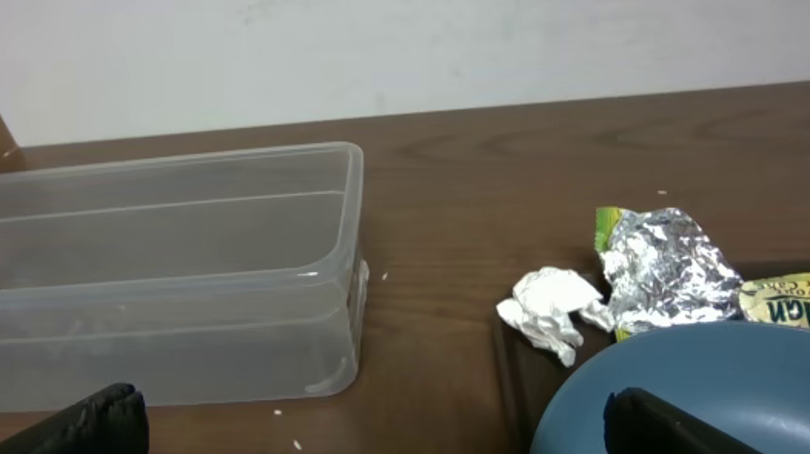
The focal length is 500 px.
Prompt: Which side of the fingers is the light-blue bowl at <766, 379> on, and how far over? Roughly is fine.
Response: 175mm right, more or less.

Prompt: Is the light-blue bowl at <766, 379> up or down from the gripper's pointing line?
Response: Go down.

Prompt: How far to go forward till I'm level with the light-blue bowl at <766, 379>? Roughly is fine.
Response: 100mm ahead.

